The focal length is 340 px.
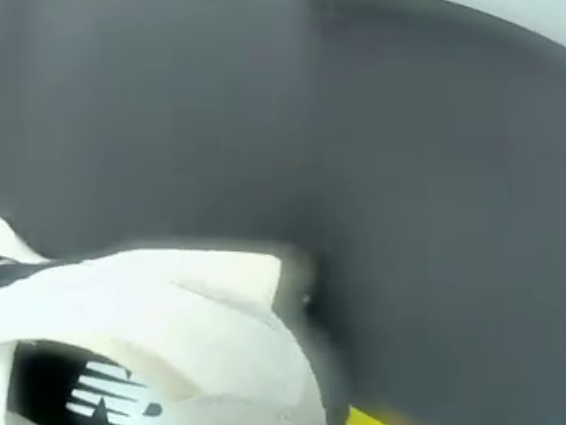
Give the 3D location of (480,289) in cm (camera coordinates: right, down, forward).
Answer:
(10.0, 3.6, 14.9)

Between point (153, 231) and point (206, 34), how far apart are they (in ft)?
0.326

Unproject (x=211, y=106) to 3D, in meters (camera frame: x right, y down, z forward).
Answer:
(-0.033, -0.050, 0.151)

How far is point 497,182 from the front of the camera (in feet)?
0.498

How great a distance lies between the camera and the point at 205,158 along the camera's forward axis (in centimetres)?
15.0

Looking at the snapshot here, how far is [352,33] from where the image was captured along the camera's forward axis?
0.154 meters

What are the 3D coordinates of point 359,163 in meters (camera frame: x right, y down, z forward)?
(0.034, -0.023, 0.151)

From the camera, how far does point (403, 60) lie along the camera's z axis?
0.154 metres

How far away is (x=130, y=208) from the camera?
149 millimetres

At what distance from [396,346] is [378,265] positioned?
0.134 ft

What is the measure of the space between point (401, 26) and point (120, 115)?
14.7 cm

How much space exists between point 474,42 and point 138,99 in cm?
17.8

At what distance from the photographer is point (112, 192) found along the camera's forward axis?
14.9 centimetres

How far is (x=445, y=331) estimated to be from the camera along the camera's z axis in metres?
0.148

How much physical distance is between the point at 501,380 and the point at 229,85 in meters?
0.212

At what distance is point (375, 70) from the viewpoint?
15.3 centimetres

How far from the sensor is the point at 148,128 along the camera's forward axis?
0.151 meters

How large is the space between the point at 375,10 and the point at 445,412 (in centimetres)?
22.0
